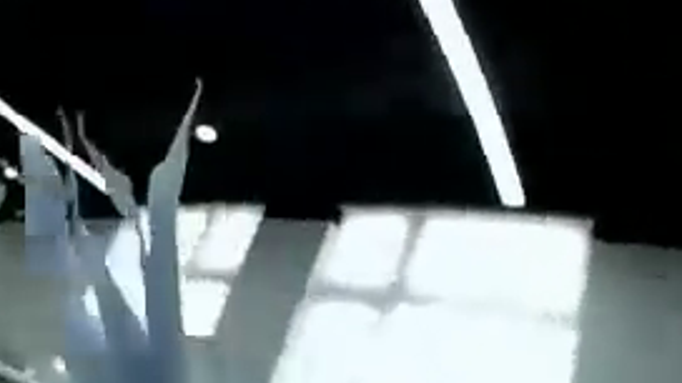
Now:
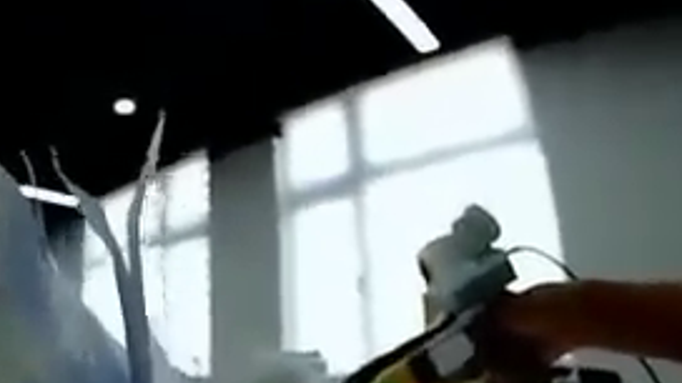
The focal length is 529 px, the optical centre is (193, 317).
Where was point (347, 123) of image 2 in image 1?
[404, 239]
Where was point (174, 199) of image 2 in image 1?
[214, 238]
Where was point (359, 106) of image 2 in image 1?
[423, 228]
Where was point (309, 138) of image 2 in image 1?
[362, 238]
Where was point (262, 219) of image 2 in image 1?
[287, 293]
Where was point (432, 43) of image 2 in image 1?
[518, 200]
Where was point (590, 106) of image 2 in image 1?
[639, 319]
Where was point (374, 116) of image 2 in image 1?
[432, 243]
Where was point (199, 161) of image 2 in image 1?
[253, 213]
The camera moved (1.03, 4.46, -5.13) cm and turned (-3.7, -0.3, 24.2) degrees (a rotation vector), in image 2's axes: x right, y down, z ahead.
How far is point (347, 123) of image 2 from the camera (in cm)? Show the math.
In image 1: (404, 239)
Lens distortion: too large to triangulate
Estimated depth: about 305.5 cm
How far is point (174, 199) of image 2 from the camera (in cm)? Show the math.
In image 1: (214, 238)
Lens distortion: small
Corrected for the turn = (214, 238) rotated by (3.7, 0.3, -24.2) degrees = (175, 201)
Disparity in y = 201 - 199 = 2 px, too small to triangulate
Estimated depth: about 422.2 cm
